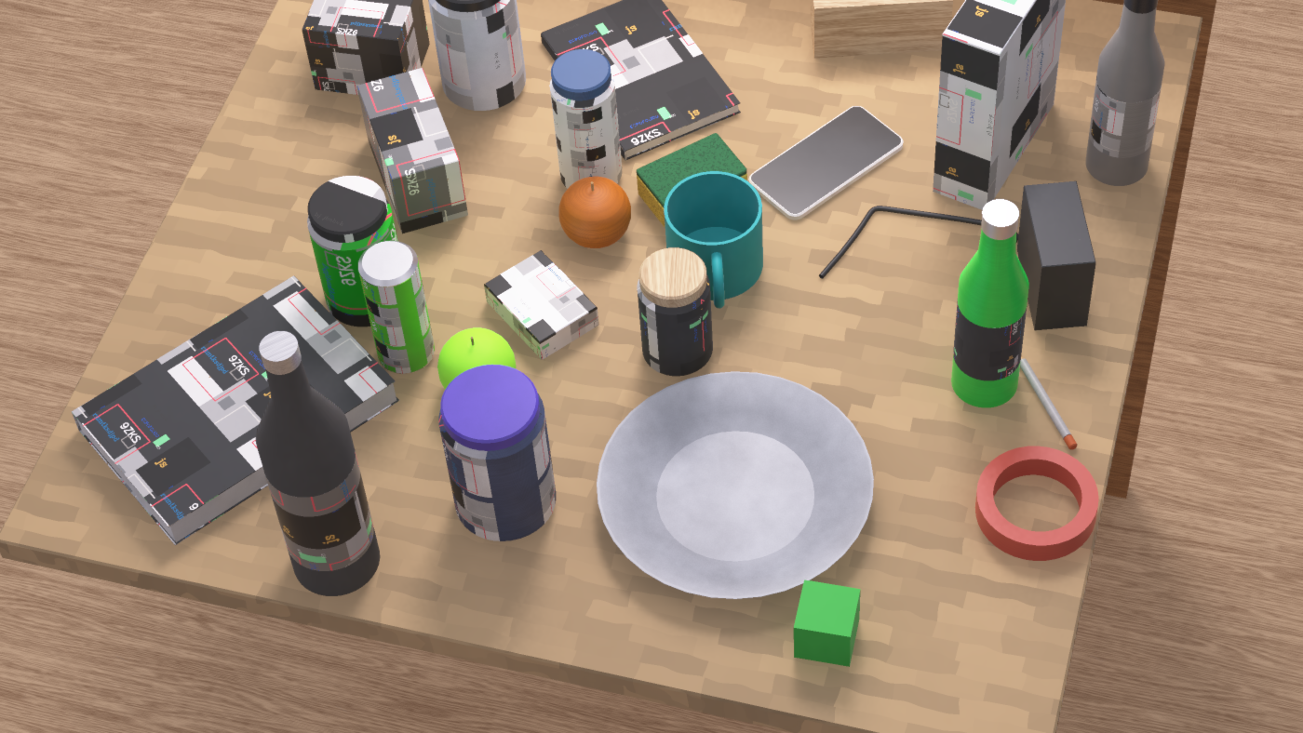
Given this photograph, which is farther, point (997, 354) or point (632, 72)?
point (632, 72)

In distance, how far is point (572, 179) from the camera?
2.38 metres

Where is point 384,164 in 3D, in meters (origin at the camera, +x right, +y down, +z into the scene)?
(-0.252, -0.191, 2.339)

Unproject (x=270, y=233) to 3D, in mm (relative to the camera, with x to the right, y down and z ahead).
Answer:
(-368, -129, 2388)

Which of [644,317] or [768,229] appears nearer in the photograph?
[644,317]

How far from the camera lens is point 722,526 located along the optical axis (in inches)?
84.62

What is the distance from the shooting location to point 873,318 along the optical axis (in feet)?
7.50

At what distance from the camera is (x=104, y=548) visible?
7.125 feet

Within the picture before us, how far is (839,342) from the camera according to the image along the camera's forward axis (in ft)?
7.45

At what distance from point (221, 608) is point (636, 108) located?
1.08 metres

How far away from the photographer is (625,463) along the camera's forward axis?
85.83 inches

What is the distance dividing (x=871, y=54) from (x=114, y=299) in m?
1.44

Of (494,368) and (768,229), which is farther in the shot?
(768,229)

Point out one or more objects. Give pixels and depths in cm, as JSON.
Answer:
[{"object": "pen", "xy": [1047, 404], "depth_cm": 220.7}]

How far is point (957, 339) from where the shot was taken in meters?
2.17

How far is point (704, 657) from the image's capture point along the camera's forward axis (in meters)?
2.07

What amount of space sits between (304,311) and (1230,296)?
1600mm

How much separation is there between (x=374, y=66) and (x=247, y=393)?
0.40 metres
